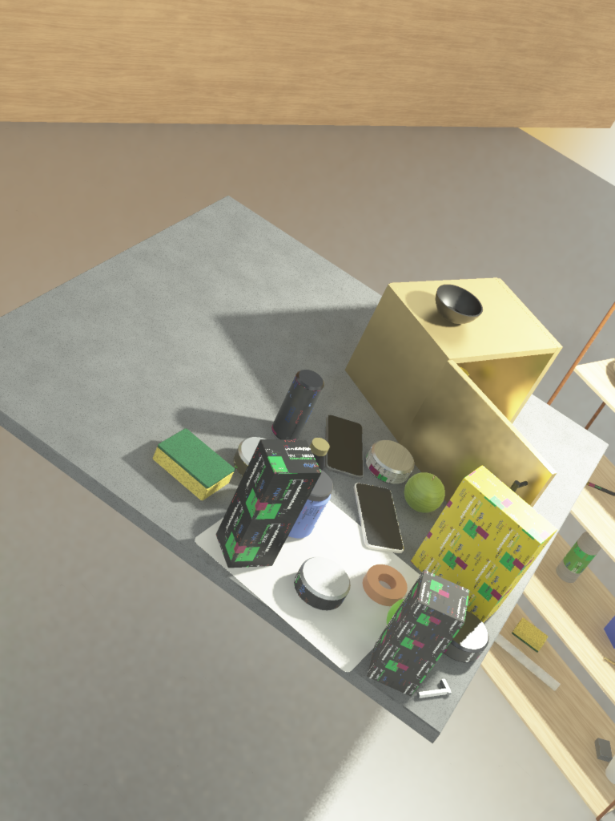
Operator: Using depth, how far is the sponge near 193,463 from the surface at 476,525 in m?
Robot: Approximately 0.47 m
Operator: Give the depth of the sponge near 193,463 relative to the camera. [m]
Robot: Approximately 1.84 m
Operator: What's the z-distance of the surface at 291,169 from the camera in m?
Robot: Approximately 4.77 m
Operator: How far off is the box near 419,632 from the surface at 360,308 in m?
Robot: Approximately 0.98 m
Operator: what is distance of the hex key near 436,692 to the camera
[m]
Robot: Approximately 1.71 m
